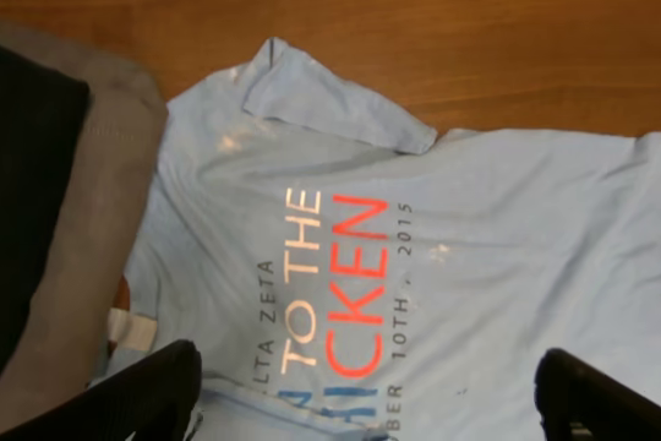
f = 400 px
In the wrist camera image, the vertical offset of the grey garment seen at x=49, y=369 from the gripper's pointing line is 144 mm down.
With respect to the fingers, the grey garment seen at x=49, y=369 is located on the left.
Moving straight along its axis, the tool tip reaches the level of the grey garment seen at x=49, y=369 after 132 mm.
